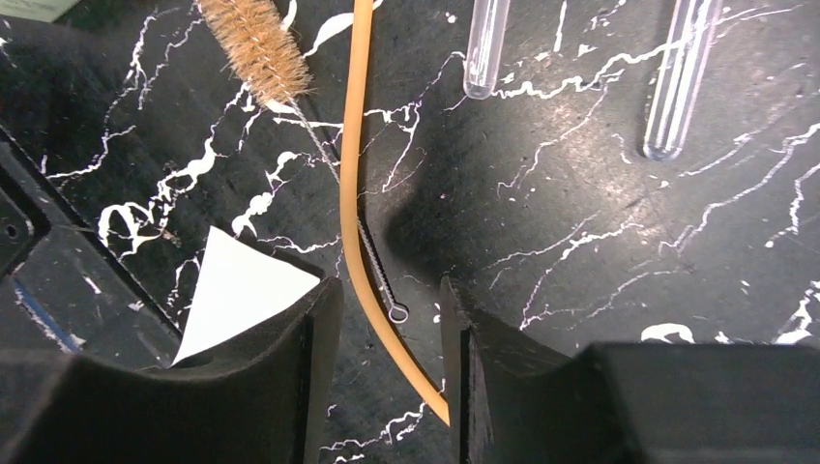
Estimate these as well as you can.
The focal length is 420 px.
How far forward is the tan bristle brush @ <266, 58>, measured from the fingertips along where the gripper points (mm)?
88 mm
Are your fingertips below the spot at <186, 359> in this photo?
no
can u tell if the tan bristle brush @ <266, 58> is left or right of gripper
left
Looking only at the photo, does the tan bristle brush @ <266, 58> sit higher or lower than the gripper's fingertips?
higher
